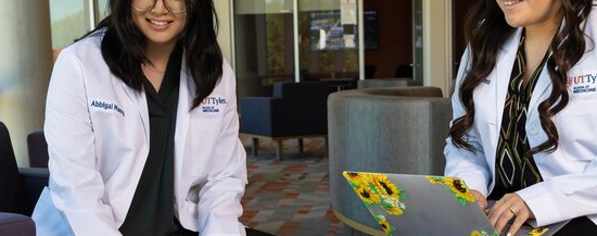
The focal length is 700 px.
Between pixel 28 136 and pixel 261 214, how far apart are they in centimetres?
215

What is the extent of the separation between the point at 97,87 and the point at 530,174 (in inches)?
39.6

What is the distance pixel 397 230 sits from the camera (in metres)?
1.52

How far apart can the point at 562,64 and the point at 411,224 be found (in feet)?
1.60

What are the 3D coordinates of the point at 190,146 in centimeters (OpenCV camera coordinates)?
(-25, 7, 169)

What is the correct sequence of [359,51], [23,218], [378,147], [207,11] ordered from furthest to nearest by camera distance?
[359,51] → [378,147] → [207,11] → [23,218]

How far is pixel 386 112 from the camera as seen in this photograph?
304 cm

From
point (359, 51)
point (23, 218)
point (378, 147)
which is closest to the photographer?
point (23, 218)

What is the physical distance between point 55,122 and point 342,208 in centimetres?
197

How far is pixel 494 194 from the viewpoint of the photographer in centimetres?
171

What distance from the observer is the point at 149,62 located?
169 cm

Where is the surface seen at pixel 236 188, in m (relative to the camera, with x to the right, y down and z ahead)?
(-0.15, 0.17, 1.71)

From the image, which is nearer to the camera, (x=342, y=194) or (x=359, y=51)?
(x=342, y=194)

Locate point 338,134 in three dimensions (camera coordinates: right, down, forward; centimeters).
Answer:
(19, 8, 335)

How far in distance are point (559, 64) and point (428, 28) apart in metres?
8.09

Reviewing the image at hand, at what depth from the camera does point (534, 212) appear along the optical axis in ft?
4.62

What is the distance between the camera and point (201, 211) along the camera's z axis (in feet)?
5.50

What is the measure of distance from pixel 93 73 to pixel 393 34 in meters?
12.2

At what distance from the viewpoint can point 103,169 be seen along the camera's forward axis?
1.62 meters

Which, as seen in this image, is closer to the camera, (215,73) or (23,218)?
(23,218)

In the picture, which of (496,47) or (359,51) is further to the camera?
(359,51)

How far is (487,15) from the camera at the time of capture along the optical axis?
175 centimetres

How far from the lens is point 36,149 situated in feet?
8.47
